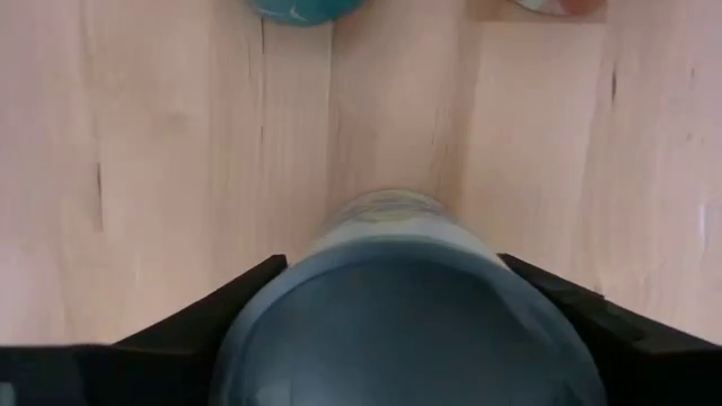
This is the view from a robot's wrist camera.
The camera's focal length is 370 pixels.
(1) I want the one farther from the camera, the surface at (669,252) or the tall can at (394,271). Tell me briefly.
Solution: I think the surface at (669,252).
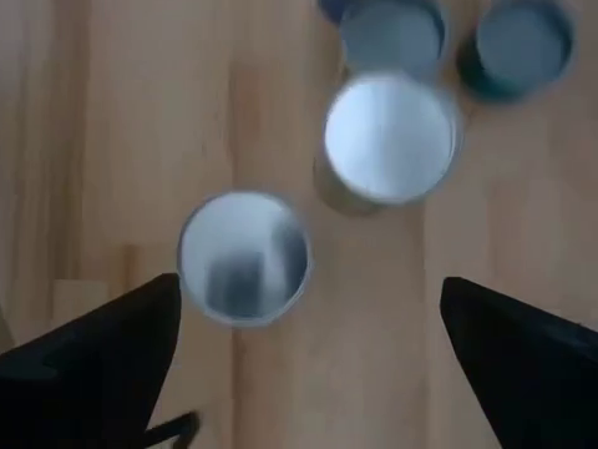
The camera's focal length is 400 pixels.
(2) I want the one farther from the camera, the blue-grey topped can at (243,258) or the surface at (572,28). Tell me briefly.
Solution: I think the surface at (572,28).
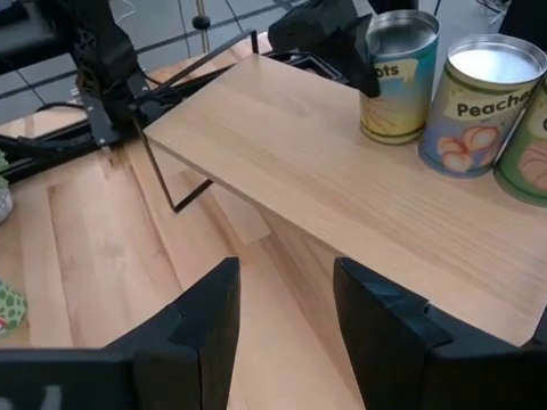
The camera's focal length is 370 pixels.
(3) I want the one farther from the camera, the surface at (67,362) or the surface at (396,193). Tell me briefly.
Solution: I think the surface at (396,193).
